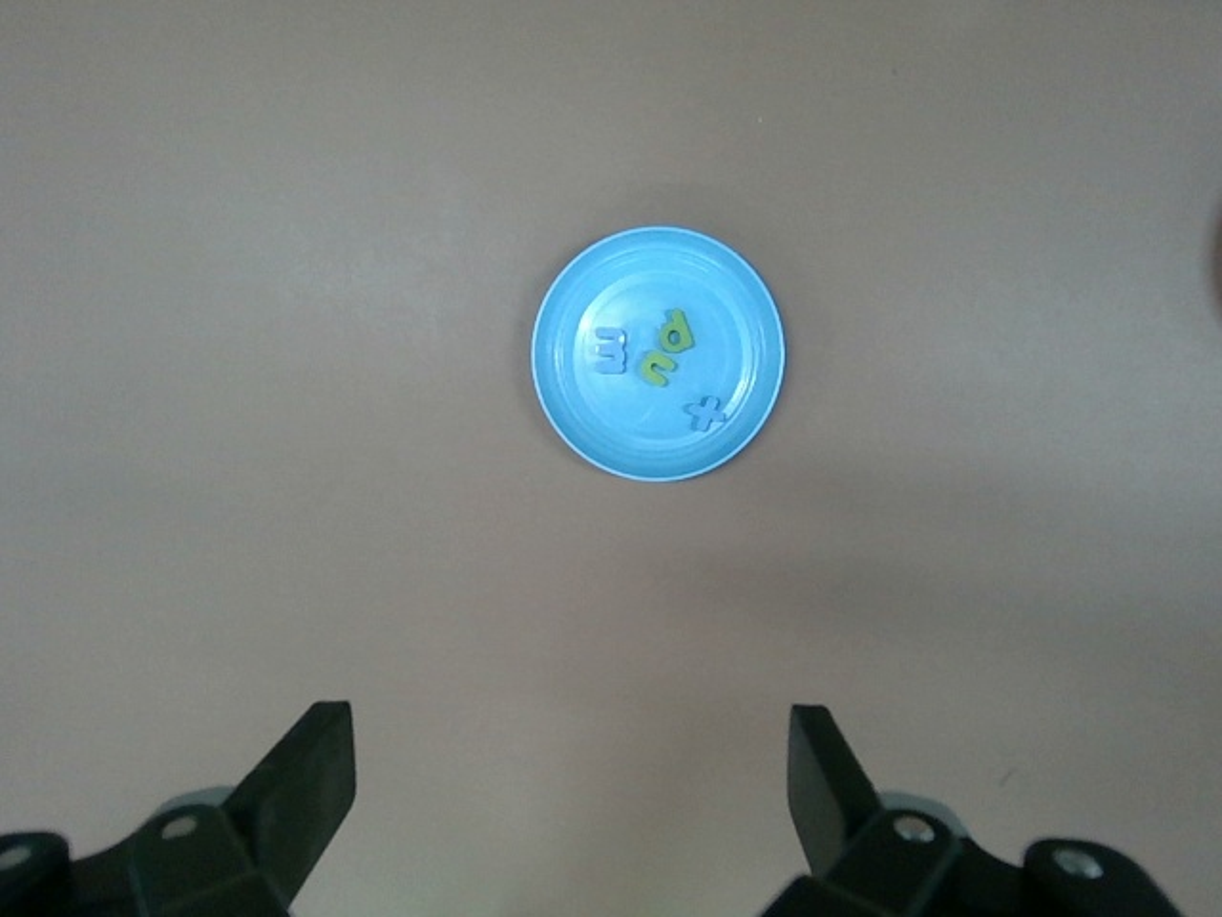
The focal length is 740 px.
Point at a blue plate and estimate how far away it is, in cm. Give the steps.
Pixel: (659, 342)
Edges: (658, 228), (658, 480)
Apparent size = 480 - 228 = 252 px
True size ~ 19.9 cm
Depth = focal length * true size / apparent size = 740 * 19.9 / 252 = 58.4 cm
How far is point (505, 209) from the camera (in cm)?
59.5
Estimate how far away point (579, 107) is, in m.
0.582
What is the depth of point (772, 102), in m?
0.578
